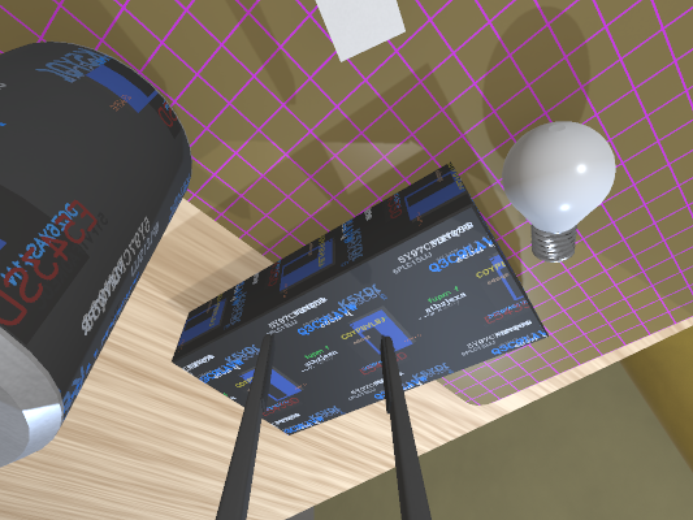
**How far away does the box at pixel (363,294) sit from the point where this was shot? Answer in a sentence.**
The distance from the camera to the box at pixel (363,294) is 169 mm.

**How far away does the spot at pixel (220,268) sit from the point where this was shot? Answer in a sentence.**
The distance from the camera to the spot at pixel (220,268) is 203 mm.

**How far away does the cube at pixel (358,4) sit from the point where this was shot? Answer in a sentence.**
The distance from the camera to the cube at pixel (358,4) is 111 mm.

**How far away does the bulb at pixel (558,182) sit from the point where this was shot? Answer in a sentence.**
The distance from the camera to the bulb at pixel (558,182) is 136 mm.

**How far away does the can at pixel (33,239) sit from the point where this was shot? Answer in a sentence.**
The distance from the camera to the can at pixel (33,239) is 79 mm.

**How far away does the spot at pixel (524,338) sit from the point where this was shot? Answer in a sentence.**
The distance from the camera to the spot at pixel (524,338) is 191 mm.

